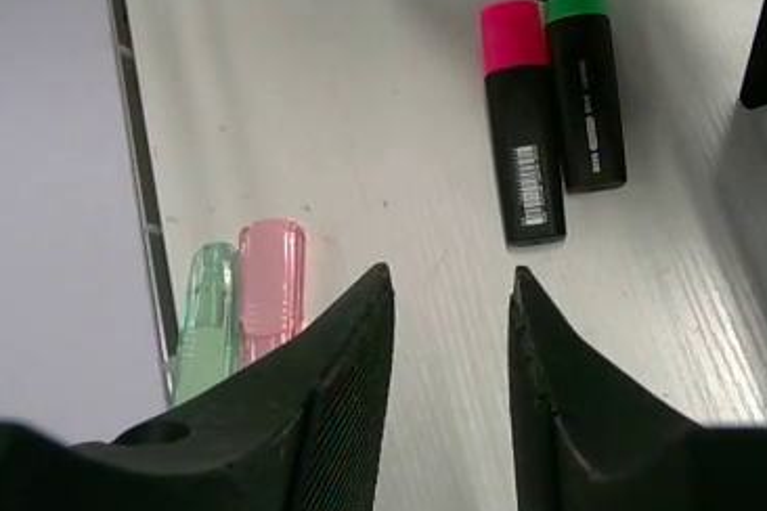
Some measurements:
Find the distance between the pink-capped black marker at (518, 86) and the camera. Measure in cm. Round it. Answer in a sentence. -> The camera sees the pink-capped black marker at (518, 86) at a depth of 34 cm.
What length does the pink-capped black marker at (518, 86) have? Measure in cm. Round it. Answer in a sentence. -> Along its longest axis, the pink-capped black marker at (518, 86) measures 11 cm.
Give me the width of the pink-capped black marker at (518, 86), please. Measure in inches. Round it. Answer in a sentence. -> The pink-capped black marker at (518, 86) measures 1 in across.
